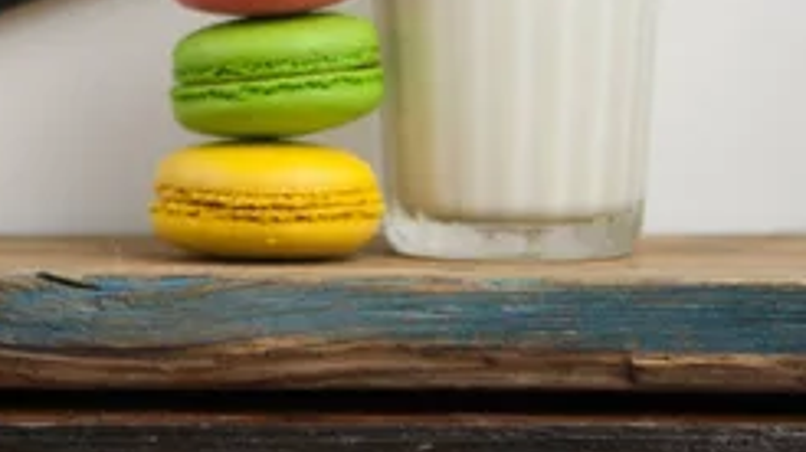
What depth does the camera see the stack of macaron at pixel x=270, y=83 at? In m, please. Tell me briefly. 0.721 meters or so.
How much is the distance from the drinking glass at pixel x=519, y=1 to the yellow macaron at pixel x=267, y=201? In m, please. Tell me briefly. 0.071 meters or so.
distance camera the yellow macaron at pixel x=267, y=201
In m, please. Answer in a sentence. The camera is 0.710 meters from the yellow macaron at pixel x=267, y=201.
Estimate depth: the drinking glass at pixel x=519, y=1. In m, please. Answer in a sentence. The drinking glass at pixel x=519, y=1 sits about 0.733 meters away.
Need to know how long the green macaron at pixel x=276, y=76 is before moving on. In m, please. Tell me briefly. Roughly 0.043 meters at its longest.
